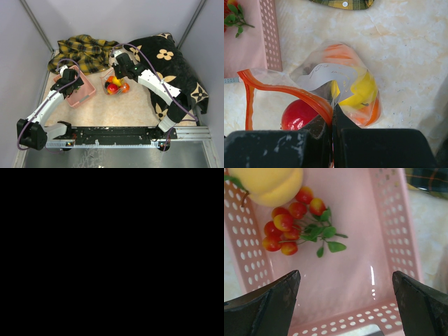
What's the as-the-crow-flies distance from the pale yellow fruit at (269,176) to the point at (274,181)? Use a full sentence.
The distance from the pale yellow fruit at (269,176) to the point at (274,181) is 0.7 cm.

Along the viewing direction, how far away is the pale yellow fruit at (269,176)? Use a full sentence.
The estimated depth of the pale yellow fruit at (269,176) from the camera is 17.5 cm.

camera to the pink perforated basket at (351,258) distance pls
Use a full sentence.
From the lens, the pink perforated basket at (351,258) is about 26.7 cm away.

Checking: how far is the pink perforated basket at (351,258) from the point at (441,327)? Use a full sentence.
The 3D distance between the pink perforated basket at (351,258) and the point at (441,327) comes to 20.0 cm.

Range to the point at (274,181)? Use a full sentence.
From the lens, the point at (274,181) is about 18.0 cm away.

